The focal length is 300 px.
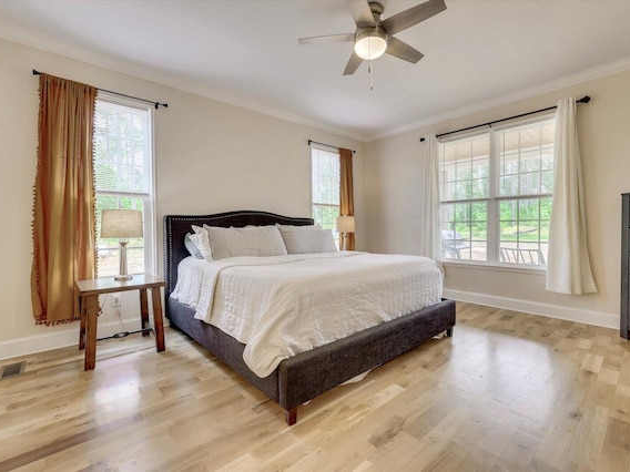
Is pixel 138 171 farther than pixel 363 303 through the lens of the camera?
Yes

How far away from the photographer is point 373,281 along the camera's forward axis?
2.22m

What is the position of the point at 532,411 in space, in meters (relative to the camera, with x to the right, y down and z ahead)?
(1.27, 1.02, 1.73)

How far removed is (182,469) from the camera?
1.37m

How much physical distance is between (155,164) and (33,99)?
3.35 ft

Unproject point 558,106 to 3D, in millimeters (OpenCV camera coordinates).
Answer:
(2722, -1442, 3319)

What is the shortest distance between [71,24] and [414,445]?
12.4ft

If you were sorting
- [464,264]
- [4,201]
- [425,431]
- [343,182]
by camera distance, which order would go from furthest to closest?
[343,182] → [464,264] → [4,201] → [425,431]

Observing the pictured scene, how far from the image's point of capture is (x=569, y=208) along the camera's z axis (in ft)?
10.5

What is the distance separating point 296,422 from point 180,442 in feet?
1.93

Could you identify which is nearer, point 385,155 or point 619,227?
point 619,227

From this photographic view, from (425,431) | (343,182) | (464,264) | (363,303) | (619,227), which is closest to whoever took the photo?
(425,431)

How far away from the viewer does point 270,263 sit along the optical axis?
270cm

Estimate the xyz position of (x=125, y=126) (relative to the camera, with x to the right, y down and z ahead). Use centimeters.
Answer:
(-191, -111, 313)

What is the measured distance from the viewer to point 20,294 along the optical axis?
2.62m

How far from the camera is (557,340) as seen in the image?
277cm

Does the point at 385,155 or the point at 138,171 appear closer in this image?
the point at 138,171

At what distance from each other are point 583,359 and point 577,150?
222cm

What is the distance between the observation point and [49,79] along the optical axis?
267cm

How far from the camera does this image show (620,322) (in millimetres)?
2791

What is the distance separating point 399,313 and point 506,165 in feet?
9.12

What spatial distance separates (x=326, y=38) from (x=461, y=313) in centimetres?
332

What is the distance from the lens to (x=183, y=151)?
346 centimetres
